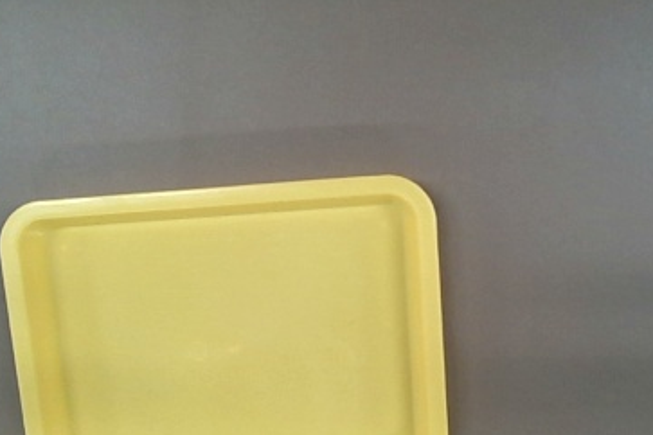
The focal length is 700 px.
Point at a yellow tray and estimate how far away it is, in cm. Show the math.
Pixel: (223, 351)
Endpoints: (16, 367), (443, 338)
Size in the image = √((443 - 16)² + (367 - 338)²) = 428 px
Real size ≈ 33.4 cm
Distance from the camera = focal length × real size / size in the image = 700 × 33.4 / 428 = 54.6 cm
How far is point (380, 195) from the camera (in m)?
0.524
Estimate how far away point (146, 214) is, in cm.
54.7
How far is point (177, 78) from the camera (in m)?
0.538
